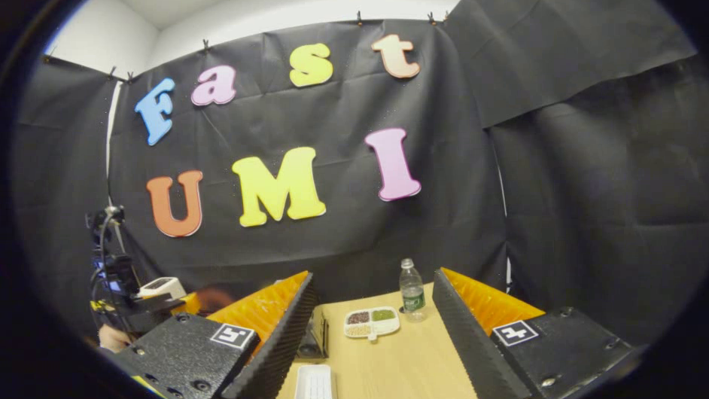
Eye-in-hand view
[request] Now find how far the point at (499,275) is from the compartment dish at (371,323). Round it.
[reply] approx. 64 centimetres
[request] Now find how far the point at (187,109) is from the point at (354,285). Round it.
[reply] approx. 109 centimetres
[request] Now find how far the point at (265,58) is from the point at (367,157). Round it.
[reply] approx. 67 centimetres
[request] Now find how far the point at (329,95) is from the point at (551,175). Round it.
[reply] approx. 85 centimetres
